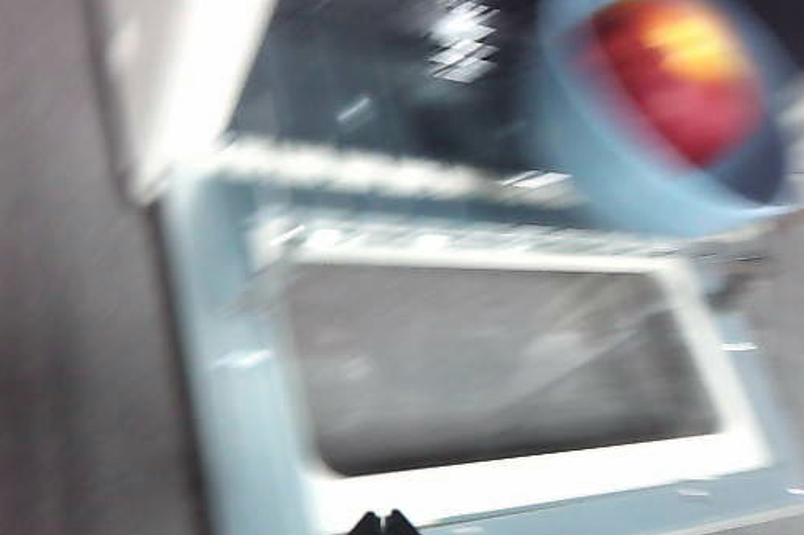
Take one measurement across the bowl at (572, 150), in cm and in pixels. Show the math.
Real span ≈ 11.7 cm
Edge pixels: (526, 105), (785, 105)
Span in the image = 785 − 526 = 259 px
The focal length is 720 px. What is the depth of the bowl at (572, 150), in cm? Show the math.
Distance = focal length × real span / span in the image = 720 × 11.7 / 259 = 32.5 cm
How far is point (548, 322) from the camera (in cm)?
38.8
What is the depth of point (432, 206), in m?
0.330
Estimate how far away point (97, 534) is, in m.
0.246
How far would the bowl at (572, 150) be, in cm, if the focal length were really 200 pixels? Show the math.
Distance = focal length × real span / span in the image = 200 × 11.7 / 259 = 9.0 cm
